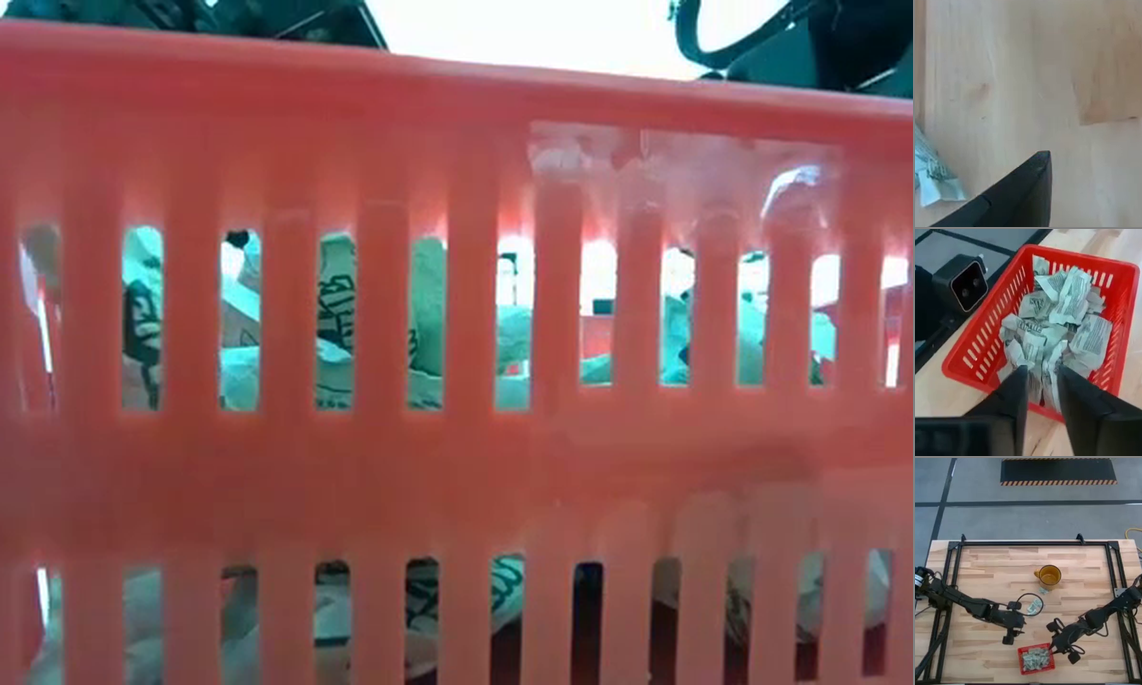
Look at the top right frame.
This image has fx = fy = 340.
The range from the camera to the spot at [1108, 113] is 191 mm.
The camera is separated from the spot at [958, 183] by 184 mm.
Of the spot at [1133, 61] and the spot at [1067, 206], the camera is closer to the spot at [1067, 206].
